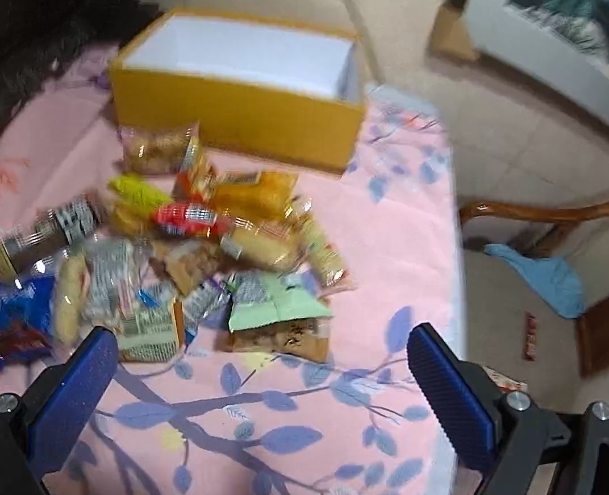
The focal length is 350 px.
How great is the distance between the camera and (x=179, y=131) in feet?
1.222

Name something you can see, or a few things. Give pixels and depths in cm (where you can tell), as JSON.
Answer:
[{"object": "open yellow box", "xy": [237, 109], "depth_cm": 38.8}, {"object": "wooden chair", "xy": [569, 323]}, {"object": "blue cocoa-biscuit packet", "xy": [21, 314], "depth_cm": 24.9}, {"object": "green packet", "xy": [276, 308], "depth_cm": 28.3}, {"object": "blue cloth", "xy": [541, 277], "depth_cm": 76.9}]

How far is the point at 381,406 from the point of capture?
0.315 meters

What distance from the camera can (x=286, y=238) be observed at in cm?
33.4

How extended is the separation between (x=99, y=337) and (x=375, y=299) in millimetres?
321

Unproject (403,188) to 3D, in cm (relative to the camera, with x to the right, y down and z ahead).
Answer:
(14.3, -8.3, 48.2)

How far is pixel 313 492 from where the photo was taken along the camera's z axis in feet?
0.855

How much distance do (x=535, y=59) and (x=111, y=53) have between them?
33.14 inches

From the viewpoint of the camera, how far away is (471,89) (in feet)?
1.985

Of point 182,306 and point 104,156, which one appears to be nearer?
point 182,306

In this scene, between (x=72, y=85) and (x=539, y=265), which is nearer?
(x=72, y=85)

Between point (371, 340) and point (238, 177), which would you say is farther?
point (238, 177)

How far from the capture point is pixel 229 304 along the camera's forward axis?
34.5cm

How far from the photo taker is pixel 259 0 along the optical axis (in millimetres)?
525

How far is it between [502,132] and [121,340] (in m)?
0.804

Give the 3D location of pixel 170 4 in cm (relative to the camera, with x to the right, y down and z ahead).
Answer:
(-25.6, -48.5, 53.6)

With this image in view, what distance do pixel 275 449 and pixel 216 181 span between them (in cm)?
30.0

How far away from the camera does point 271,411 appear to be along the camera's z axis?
29.6 centimetres
